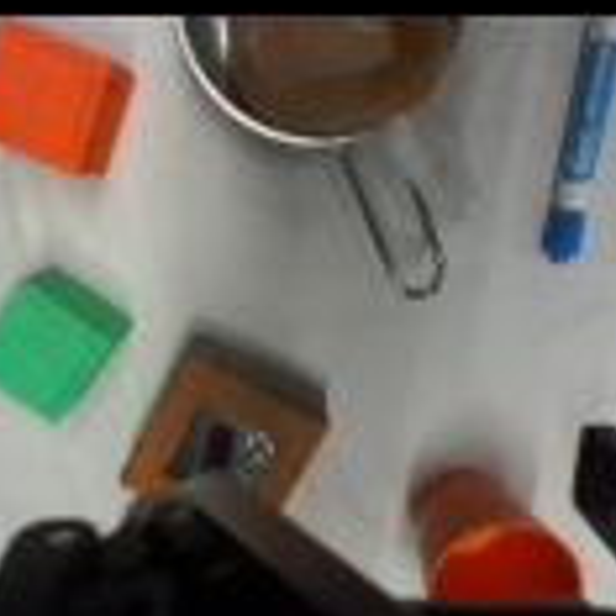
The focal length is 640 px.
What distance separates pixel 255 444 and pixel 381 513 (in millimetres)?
107

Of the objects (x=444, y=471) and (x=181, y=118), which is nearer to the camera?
(x=181, y=118)

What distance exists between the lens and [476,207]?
36.8 cm

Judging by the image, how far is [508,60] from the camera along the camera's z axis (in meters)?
0.356

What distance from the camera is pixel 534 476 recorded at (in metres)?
0.400

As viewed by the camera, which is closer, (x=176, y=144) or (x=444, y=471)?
(x=176, y=144)

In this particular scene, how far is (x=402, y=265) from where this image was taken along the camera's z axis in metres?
0.371

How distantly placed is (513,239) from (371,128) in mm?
120

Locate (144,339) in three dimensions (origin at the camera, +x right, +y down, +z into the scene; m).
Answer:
(-0.097, 0.019, 0.372)

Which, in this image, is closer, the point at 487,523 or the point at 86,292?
the point at 487,523

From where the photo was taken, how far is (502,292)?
1.241 feet

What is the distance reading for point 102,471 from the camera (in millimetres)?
385

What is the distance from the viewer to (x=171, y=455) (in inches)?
13.66

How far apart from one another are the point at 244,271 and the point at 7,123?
5.54 inches

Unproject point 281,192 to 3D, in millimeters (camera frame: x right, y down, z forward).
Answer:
(-15, -64, 362)

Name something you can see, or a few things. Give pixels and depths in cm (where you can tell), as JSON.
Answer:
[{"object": "metal pot", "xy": [323, 71], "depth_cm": 28.8}, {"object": "brown block", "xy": [229, 423]}, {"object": "green block", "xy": [50, 344], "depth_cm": 31.7}, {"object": "orange block", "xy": [50, 97], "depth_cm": 30.0}, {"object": "blue marker", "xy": [581, 150], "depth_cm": 35.1}, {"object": "orange cup", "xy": [487, 539]}]

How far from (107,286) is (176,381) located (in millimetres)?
74

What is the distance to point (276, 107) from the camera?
0.304 metres
